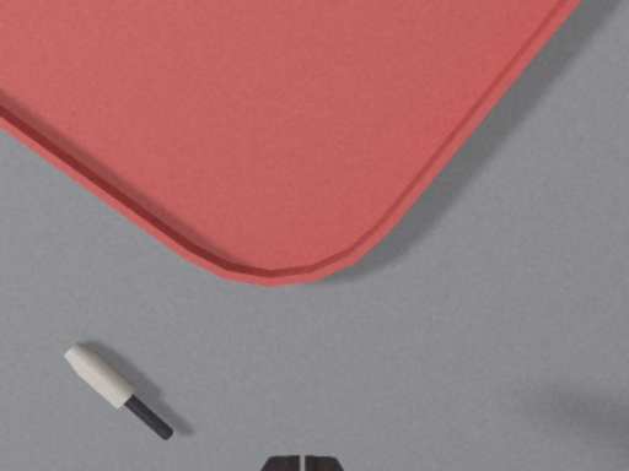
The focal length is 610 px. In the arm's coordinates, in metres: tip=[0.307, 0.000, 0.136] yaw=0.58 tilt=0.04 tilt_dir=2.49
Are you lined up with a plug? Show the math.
Plug: at (113, 386)
Going straight down, the gripper lands at: (307, 343)
Offset right in the picture ≈ -0.057 m
Offset up in the picture ≈ -0.012 m
Picture right, in the arm's axes = (cos(yaw), sin(yaw)) = (cos(0.58), sin(0.58)) = (0.836, 0.548)
Picture up, in the arm's axes = (-sin(yaw), cos(yaw)) = (-0.548, 0.836)
Move = offset right · picture right + offset up · picture up = -0.057 · (0.836, 0.548) + (-0.012) · (-0.548, 0.836) = (-0.041, -0.041) m
Goal = tip + move = (0.307, 0.000) + (-0.041, -0.041) = (0.266, -0.041) m
Length of the move = √((-0.041)² + (-0.041)²) = 0.058 m
Lined up (within 0.02 m)? 0.058 ≥ 0.02, so no
